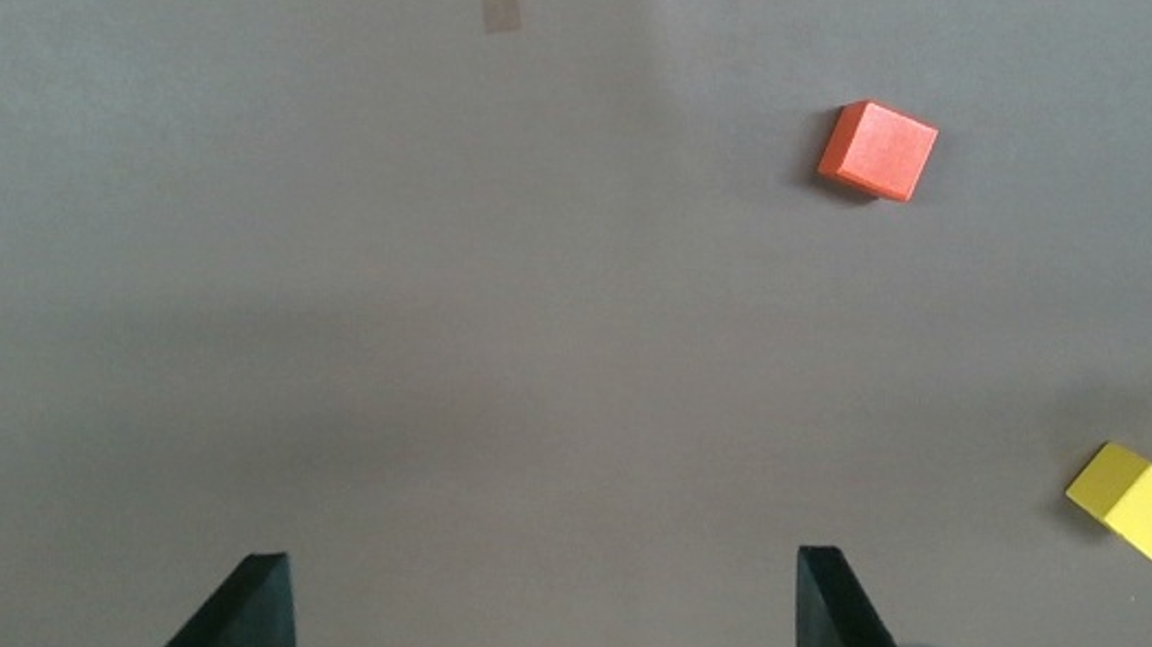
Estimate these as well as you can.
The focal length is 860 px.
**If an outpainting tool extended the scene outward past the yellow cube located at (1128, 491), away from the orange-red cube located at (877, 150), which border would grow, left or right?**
right

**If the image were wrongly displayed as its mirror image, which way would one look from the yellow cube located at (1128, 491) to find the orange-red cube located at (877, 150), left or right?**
right

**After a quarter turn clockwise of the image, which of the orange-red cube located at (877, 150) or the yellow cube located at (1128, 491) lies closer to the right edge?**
the orange-red cube

